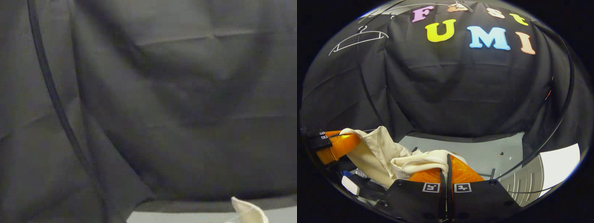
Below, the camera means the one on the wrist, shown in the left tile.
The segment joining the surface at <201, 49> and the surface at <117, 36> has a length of thirty-six centimetres.
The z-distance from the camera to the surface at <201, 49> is eighty-three centimetres.
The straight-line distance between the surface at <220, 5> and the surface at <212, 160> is seventy-five centimetres.
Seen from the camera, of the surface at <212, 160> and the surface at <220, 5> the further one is the surface at <212, 160>.
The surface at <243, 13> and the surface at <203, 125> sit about fifty-four centimetres from each other.
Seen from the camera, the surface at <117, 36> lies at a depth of ninety-five centimetres.
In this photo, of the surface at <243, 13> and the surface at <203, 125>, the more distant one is the surface at <203, 125>.
